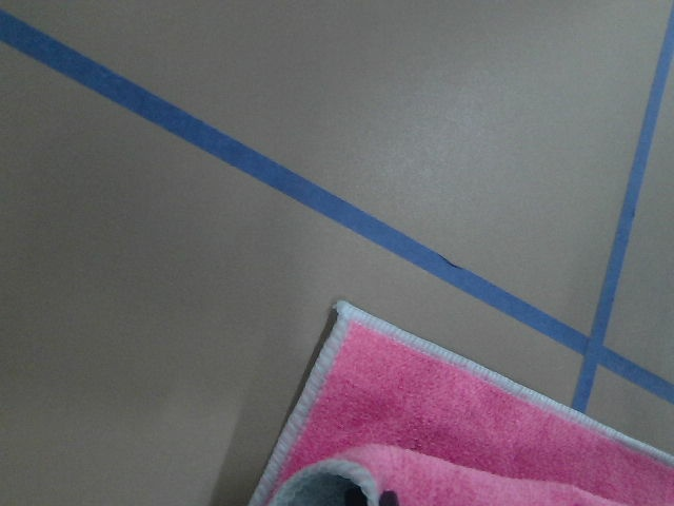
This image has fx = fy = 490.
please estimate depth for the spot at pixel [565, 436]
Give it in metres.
0.243 metres
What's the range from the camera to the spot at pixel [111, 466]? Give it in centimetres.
17.1 centimetres
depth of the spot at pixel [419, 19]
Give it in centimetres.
23.6 centimetres
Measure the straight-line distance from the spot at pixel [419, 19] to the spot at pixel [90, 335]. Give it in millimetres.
201 millimetres
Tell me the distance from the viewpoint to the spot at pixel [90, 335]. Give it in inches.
6.8 inches
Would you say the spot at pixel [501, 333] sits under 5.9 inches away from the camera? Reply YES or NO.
NO
